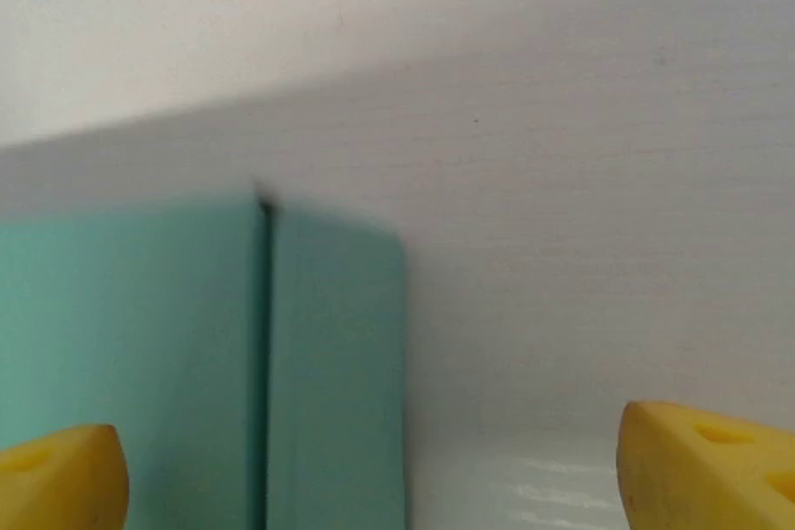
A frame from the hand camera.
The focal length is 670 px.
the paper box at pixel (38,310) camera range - 11.4 centimeters
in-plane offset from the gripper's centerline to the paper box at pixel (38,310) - 5.4 centimeters to the left; 0.4 centimeters up
